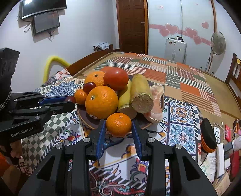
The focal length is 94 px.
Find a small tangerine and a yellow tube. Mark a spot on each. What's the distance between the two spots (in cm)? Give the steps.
Small tangerine: pixel (119, 125), depth ≈ 10.7 cm
Yellow tube: pixel (47, 66), depth ≈ 94.8 cm
Difference across the image ≈ 108.9 cm
Depth difference = 94.8 − 10.7 = 84.1 cm
Distance = √(difference across the image² + depth difference²) = √(108.9² + 84.1²) = 137.6 cm
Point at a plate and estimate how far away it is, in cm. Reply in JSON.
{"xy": [89, 122], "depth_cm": 16.2}
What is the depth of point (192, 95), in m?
0.49
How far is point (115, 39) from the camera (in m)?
2.38
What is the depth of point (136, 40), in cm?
216.6
